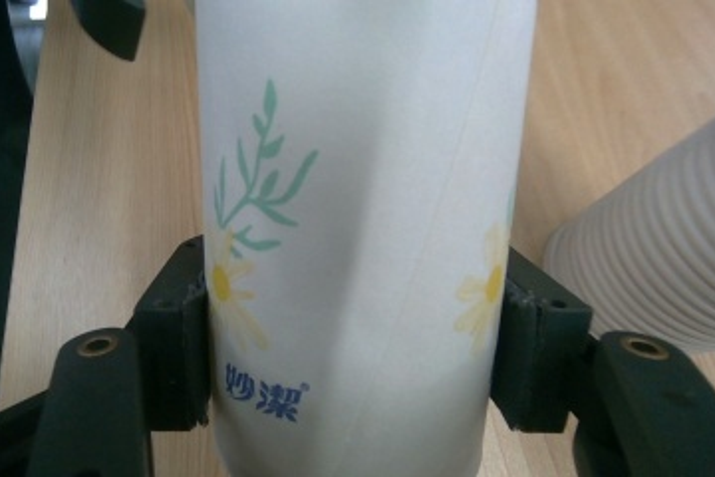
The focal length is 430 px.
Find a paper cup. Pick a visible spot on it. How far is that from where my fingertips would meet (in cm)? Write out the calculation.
Where the fingertips would meet: at (335, 263), depth ≈ 11.2 cm
Paper cup: at (362, 94), depth ≈ 5.4 cm
Ahead = object depth - fingertip depth = 5.4 - 11.2 = -5.8 cm
Right of the fingertips ≈ -0.1 cm
Down from the fingertips ≈ -2.5 cm
Straight-line distance = √(ahead² + right² + down²) = √((-5.8)² + (-0.1)² + (-2.5)²) = 6.3 cm
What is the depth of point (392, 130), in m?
0.055
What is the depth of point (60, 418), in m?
0.052
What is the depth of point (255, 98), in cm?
5.8
